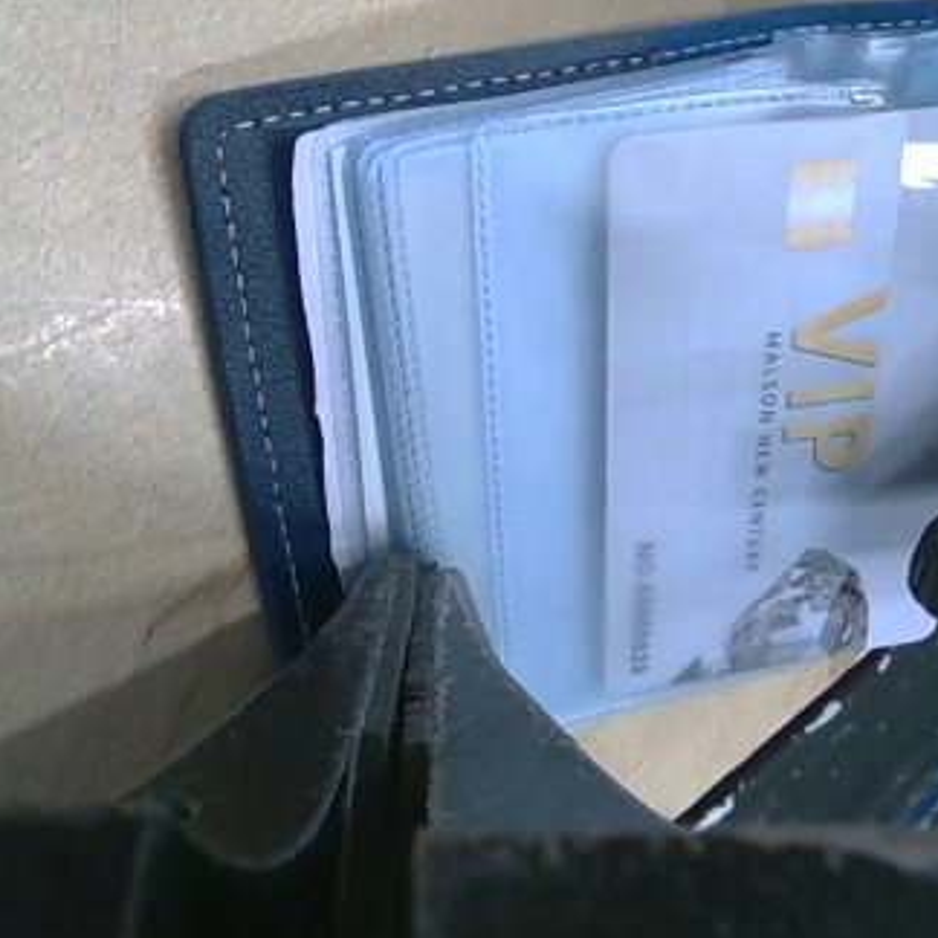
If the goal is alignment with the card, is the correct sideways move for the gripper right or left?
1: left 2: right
2: right
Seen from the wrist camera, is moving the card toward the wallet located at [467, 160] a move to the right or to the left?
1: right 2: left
2: left
